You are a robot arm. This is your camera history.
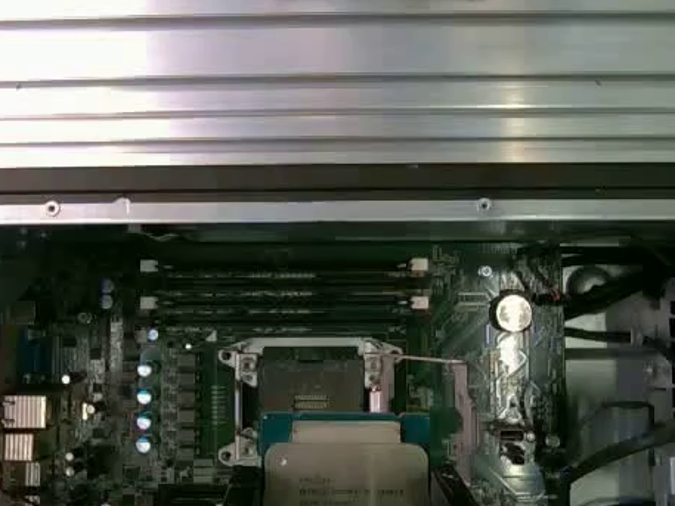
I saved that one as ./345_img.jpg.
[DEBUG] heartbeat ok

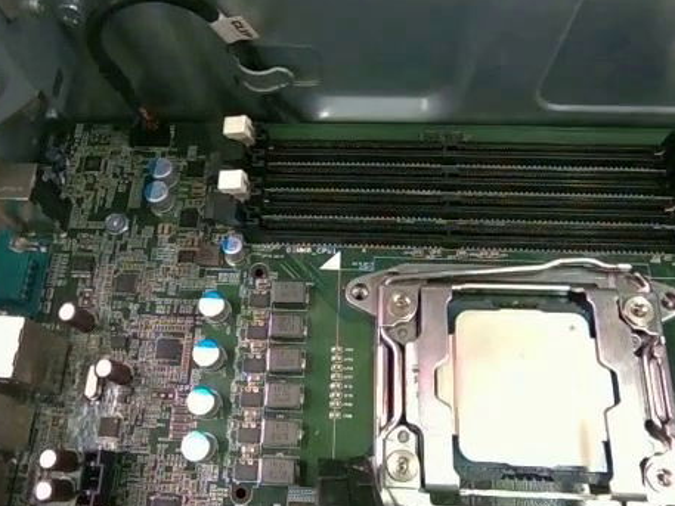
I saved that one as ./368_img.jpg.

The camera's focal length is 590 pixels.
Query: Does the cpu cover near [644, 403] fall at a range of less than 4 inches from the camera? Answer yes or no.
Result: no
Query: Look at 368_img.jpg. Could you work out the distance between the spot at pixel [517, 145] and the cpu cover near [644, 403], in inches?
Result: about 3.5 inches
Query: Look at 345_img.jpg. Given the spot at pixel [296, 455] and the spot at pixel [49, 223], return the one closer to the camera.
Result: the spot at pixel [296, 455]
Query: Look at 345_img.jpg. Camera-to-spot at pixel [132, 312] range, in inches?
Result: about 12.8 inches
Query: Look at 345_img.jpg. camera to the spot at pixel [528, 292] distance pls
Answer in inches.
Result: about 13.1 inches
